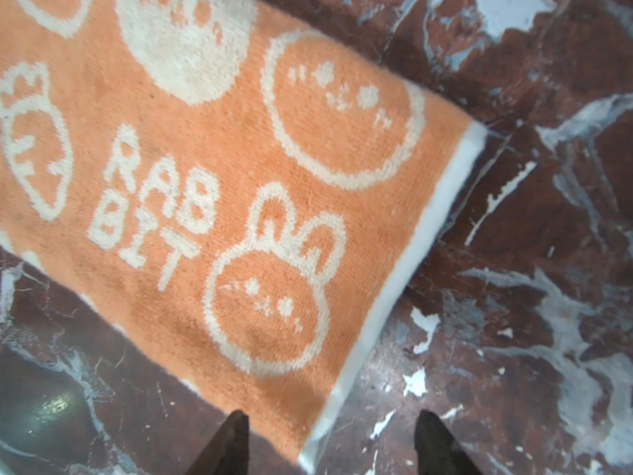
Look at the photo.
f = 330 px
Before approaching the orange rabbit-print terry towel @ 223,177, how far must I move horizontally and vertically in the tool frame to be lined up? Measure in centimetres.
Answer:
3.6cm left and 5.1cm up.
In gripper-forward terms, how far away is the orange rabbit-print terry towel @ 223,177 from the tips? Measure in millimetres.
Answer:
55mm.
